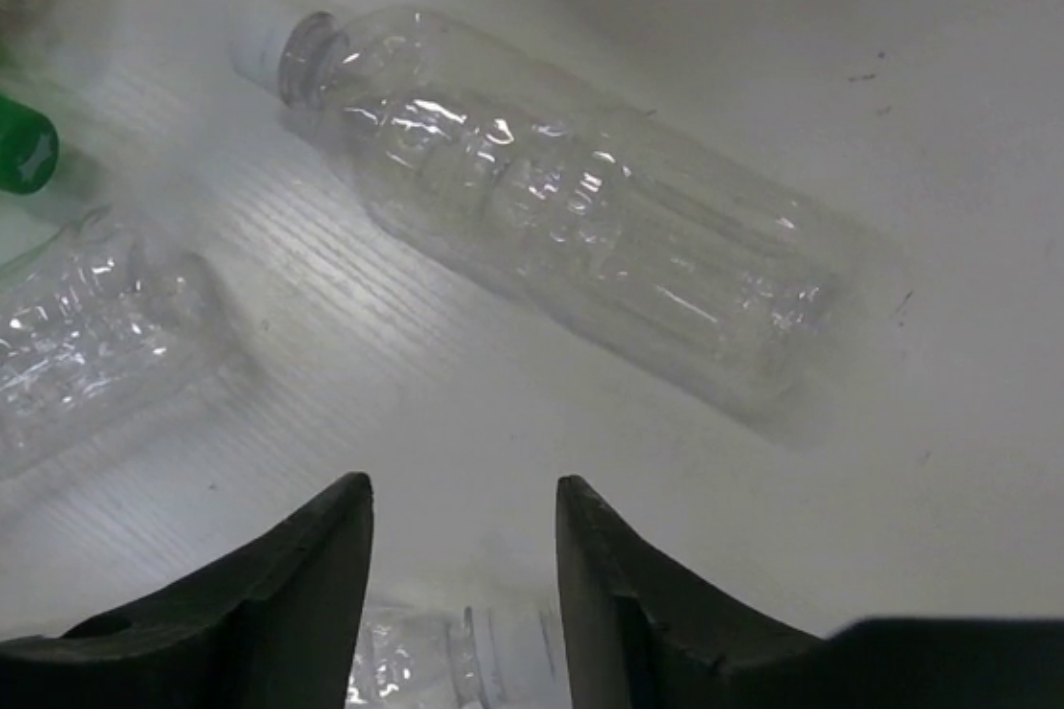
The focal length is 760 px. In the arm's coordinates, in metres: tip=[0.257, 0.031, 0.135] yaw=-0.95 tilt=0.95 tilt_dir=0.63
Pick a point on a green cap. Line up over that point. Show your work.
Green cap: pixel (2, 142)
Where the gripper would land: (480, 473)
Offset right in the image ~ -0.160 m
Offset up in the image ~ 0.110 m
Image right, in the arm's axes = (cos(yaw), sin(yaw)) = (cos(-0.95), sin(-0.95)) = (0.582, -0.813)
Image up, in the arm's axes = (-sin(yaw), cos(yaw)) = (0.813, 0.582)
Move = offset right * image right + offset up * image up = -0.160 * (0.582, -0.813) + 0.110 * (0.813, 0.582) = (-0.004, 0.194) m
Target = tip + move = (0.257, 0.031) + (-0.004, 0.194) = (0.253, 0.225) m
Distance to move = sqrt((-0.004)**2 + 0.194**2) = 0.194 m
Already lined up (within 0.02 m)? 0.194 >= 0.02, so no
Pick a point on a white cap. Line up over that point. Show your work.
White cap: pixel (263, 22)
Where the gripper would land: (480, 473)
Offset right in the image ~ -0.069 m
Offset up in the image ~ 0.144 m
Image right, in the arm's axes = (cos(yaw), sin(yaw)) = (cos(-0.95), sin(-0.95)) = (0.582, -0.813)
Image up, in the arm's axes = (-sin(yaw), cos(yaw)) = (0.813, 0.582)
Move = offset right * image right + offset up * image up = -0.069 * (0.582, -0.813) + 0.144 * (0.813, 0.582) = (0.077, 0.140) m
Target = tip + move = (0.257, 0.031) + (0.077, 0.140) = (0.334, 0.171) m
Distance to move = sqrt(0.077**2 + 0.140**2) = 0.160 m
Already lined up (within 0.02 m)? 0.160 >= 0.02, so no
